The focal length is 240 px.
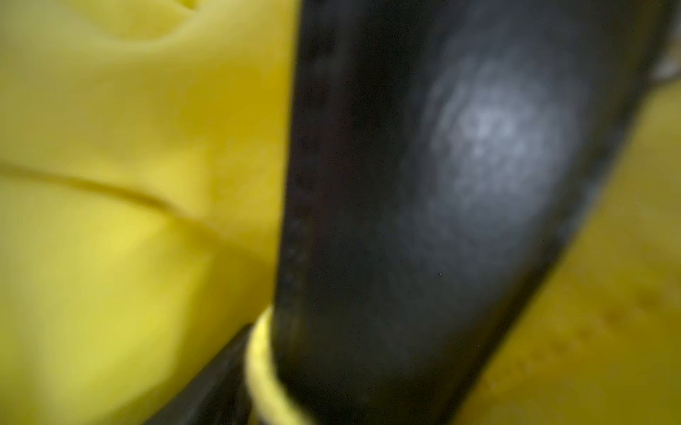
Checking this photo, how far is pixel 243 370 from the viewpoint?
0.277 feet

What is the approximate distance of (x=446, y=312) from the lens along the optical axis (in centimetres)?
6.0

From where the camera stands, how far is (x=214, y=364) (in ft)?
0.257

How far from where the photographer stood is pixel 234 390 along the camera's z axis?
8.6 centimetres

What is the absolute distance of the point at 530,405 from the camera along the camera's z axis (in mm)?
65

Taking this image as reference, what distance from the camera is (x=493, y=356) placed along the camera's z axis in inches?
2.63

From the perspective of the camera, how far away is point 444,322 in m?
0.062

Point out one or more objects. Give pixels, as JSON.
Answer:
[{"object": "belt", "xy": [406, 220]}]

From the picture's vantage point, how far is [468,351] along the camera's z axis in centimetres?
6.5
